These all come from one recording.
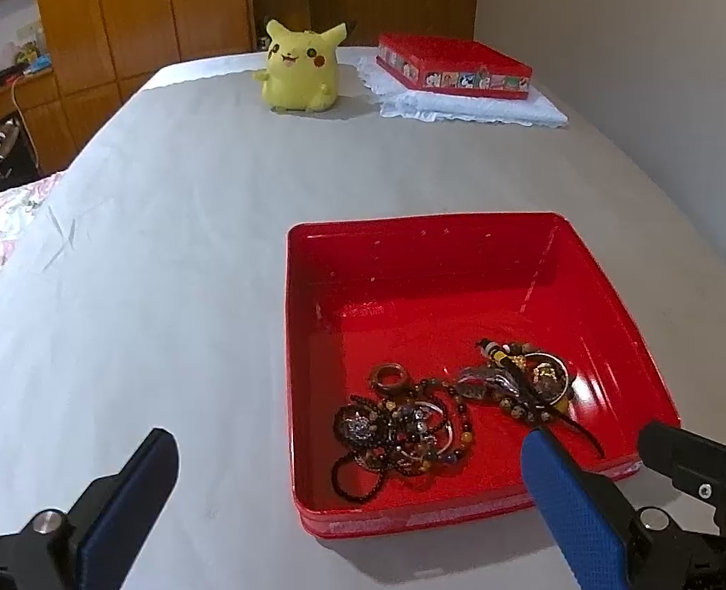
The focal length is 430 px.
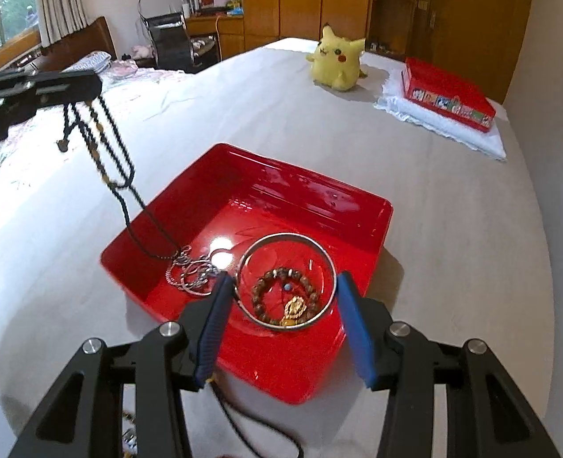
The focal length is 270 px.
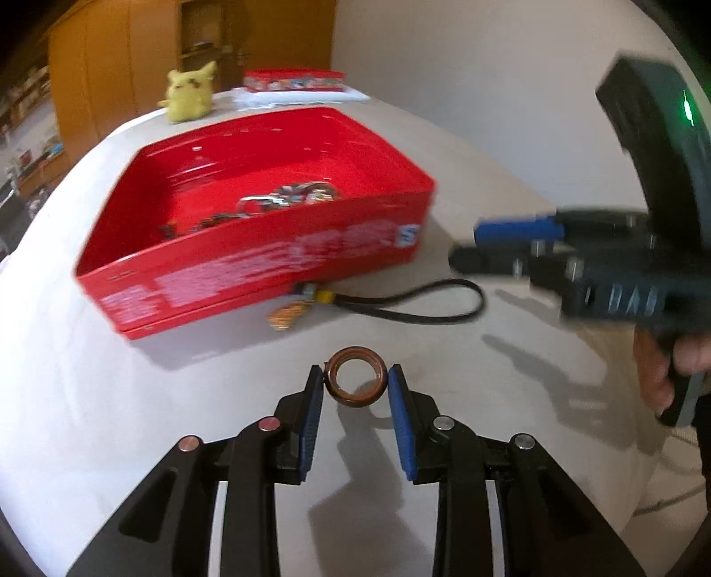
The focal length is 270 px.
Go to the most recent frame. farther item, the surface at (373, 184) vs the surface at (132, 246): The surface at (373, 184)
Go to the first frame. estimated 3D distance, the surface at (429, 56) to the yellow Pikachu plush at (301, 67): 259 mm
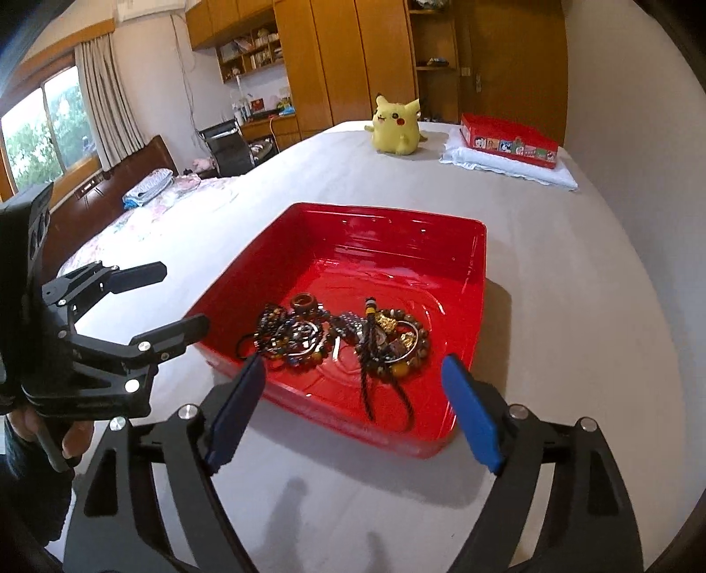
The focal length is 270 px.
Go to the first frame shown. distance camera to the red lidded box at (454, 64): 654 mm
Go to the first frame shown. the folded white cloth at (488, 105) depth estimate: 664 mm
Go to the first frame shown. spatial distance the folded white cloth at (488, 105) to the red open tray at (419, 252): 445 mm
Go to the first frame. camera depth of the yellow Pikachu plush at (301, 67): 587 mm
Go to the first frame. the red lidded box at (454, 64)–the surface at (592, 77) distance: 1102 mm
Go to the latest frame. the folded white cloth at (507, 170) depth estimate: 504 mm
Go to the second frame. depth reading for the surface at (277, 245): 335 mm
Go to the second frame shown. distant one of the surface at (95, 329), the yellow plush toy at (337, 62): The yellow plush toy at (337, 62)
